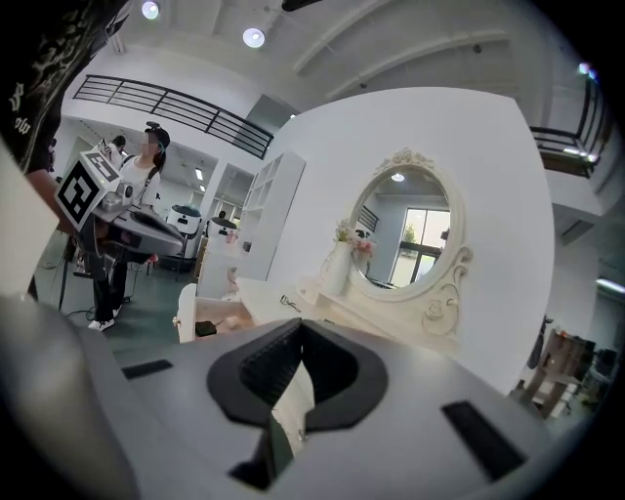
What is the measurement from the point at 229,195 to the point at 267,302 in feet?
14.62

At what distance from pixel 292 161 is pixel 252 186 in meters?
0.89

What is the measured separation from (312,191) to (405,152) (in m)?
0.75

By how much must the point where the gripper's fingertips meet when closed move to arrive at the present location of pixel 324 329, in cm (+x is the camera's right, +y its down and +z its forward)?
(1.9, 0.0, -1.6)

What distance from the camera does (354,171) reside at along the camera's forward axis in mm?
852

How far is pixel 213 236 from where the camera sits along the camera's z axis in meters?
2.35

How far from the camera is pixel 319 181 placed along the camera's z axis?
1131mm

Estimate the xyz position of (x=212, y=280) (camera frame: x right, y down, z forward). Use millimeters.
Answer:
(-810, 271, 1143)

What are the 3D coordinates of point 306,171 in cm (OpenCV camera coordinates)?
(0.3, -78.0, 136.8)

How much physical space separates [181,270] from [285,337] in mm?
2853

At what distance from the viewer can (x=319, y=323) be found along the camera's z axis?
9.8cm

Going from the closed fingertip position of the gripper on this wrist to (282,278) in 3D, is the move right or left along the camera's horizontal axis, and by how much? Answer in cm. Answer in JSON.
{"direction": "left", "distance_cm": 18.6}

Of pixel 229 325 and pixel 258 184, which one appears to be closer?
pixel 229 325

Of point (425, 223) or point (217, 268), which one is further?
point (217, 268)

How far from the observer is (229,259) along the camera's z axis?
1205 millimetres

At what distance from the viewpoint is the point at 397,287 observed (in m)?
0.53

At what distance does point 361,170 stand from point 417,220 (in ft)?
1.53

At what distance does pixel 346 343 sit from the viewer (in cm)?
7.2

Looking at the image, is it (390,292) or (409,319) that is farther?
(390,292)

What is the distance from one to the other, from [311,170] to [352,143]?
1.554ft

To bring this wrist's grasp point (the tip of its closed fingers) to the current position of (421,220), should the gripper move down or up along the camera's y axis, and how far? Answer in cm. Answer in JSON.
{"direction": "up", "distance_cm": 17.7}

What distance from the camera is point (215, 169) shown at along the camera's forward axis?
2686mm

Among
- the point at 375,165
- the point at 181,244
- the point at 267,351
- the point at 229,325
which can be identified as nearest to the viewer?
the point at 267,351

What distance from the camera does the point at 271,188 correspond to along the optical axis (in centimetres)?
129.5

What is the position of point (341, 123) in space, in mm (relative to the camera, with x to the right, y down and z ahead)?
(330, -1175, 1108)

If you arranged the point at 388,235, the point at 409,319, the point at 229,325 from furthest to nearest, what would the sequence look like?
the point at 388,235 > the point at 229,325 > the point at 409,319

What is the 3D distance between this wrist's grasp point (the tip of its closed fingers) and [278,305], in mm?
505
